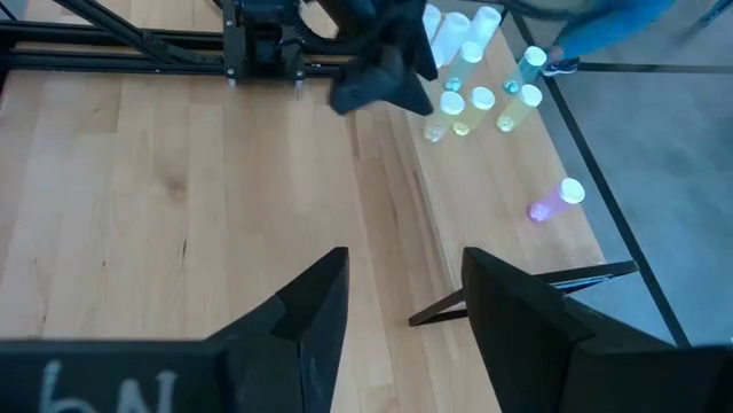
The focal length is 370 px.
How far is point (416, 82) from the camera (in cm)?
30.5
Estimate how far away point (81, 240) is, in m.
0.443
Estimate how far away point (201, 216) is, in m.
0.488
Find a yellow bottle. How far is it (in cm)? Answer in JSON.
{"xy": [482, 96], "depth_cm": 40.4}
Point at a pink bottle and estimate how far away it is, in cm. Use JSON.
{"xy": [566, 195], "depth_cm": 37.3}
